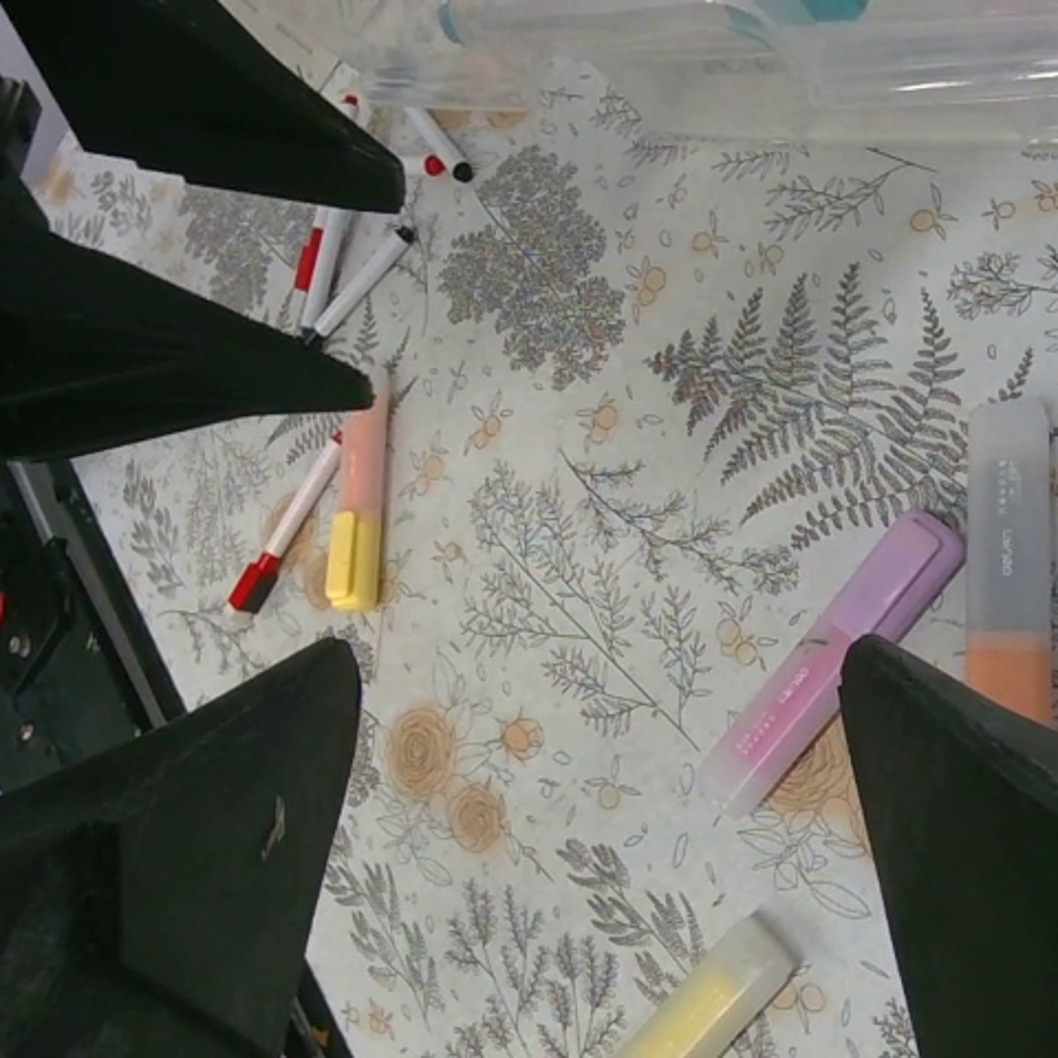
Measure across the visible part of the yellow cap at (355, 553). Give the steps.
True span ≈ 4.5 cm
Opposite edges: (350, 610), (359, 513)
Span in the image = √((359 − 350)² + (610 − 513)²) = 97 px
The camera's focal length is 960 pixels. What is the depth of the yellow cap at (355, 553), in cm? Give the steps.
Distance = focal length × true span ÷ span in the image = 960 × 4.5 ÷ 97 = 44.5 cm
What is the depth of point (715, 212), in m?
0.383
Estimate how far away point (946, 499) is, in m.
0.311
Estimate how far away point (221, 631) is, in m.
0.502
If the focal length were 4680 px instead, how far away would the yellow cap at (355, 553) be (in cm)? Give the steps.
Distance = focal length × true span ÷ span in the image = 4680 × 4.5 ÷ 97 = 217.1 cm
